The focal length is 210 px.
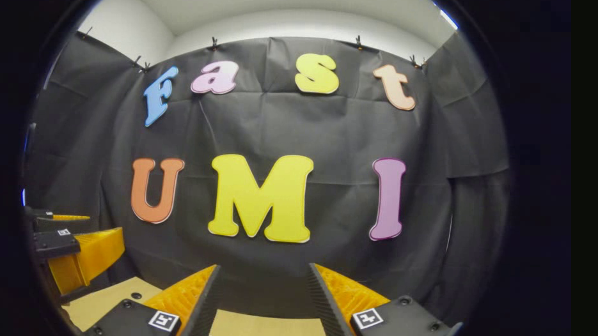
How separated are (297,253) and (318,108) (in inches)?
25.56

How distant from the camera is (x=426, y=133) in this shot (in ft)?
2.913

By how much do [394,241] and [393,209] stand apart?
0.146m

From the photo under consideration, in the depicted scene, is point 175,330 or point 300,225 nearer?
point 175,330

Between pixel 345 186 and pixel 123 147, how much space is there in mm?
1157

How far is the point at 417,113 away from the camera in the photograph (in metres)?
0.898

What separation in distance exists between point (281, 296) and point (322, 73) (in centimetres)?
110.9

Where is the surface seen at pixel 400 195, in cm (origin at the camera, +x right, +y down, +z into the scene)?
(41.9, 10.6, 78.2)

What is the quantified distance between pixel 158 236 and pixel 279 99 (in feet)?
2.894

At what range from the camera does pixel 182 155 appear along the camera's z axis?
2.755 feet

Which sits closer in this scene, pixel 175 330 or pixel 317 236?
pixel 175 330

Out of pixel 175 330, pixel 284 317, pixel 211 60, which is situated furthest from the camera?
pixel 211 60

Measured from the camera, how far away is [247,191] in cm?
74.9

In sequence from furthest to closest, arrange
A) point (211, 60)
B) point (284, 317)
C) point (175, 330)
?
1. point (211, 60)
2. point (284, 317)
3. point (175, 330)

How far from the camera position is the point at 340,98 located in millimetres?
867

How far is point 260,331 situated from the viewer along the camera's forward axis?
20.90 inches

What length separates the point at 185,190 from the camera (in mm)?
792

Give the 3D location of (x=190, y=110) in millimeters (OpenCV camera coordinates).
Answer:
(-498, -333, 880)

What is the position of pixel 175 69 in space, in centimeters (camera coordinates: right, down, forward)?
(-66.4, -69.5, 95.2)

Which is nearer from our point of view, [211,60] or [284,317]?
[284,317]

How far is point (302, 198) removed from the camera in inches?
29.13

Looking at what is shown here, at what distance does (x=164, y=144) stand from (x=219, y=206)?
1.563 ft

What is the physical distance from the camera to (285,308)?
0.665 metres
